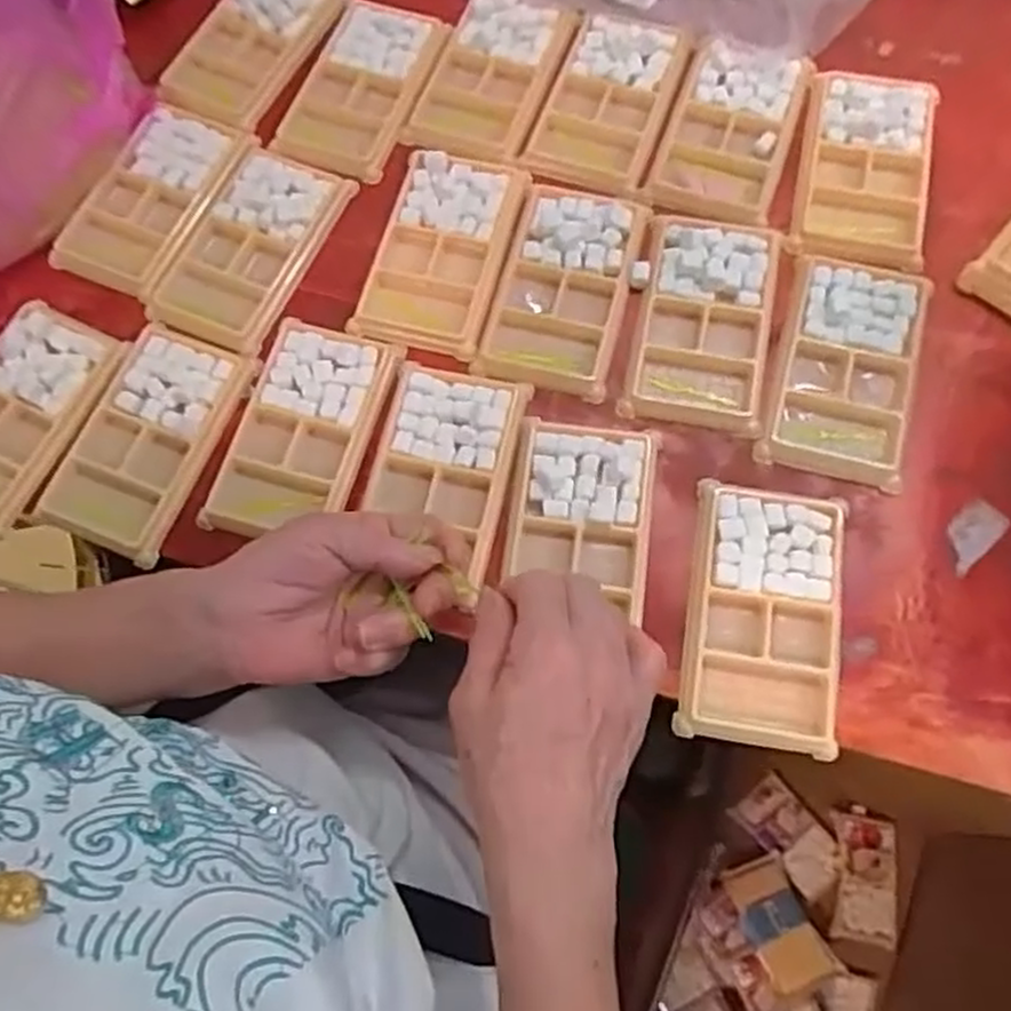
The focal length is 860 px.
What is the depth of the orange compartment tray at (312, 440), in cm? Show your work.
Edge pixels: (340, 332), (251, 537)
Actual size ≈ 13.0 cm
Size in the image = √((340 - 251)² + (537 - 332)²) = 223 px
Depth = focal length × actual size / size in the image = 860 × 13.0 / 223 = 50.1 cm
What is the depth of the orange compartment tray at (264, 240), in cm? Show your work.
Edge pixels: (300, 163), (193, 337)
Actual size ≈ 12.8 cm
Size in the image = √((300 - 193)² + (337 - 163)²) = 204 px
Depth = focal length × actual size / size in the image = 860 × 12.8 / 204 = 54.0 cm
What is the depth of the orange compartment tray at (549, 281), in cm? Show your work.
Edge pixels: (586, 192), (537, 387)
Actual size ≈ 12.2 cm
Size in the image = √((586 - 537)² + (387 - 192)²) = 201 px
Depth = focal length × actual size / size in the image = 860 × 12.2 / 201 = 52.2 cm
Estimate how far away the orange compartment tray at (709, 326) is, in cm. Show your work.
Edge pixels: (719, 223), (686, 424)
Actual size ≈ 12.1 cm
Size in the image = √((719 - 686)² + (424 - 223)²) = 204 px
Depth = focal length × actual size / size in the image = 860 × 12.1 / 204 = 51.0 cm
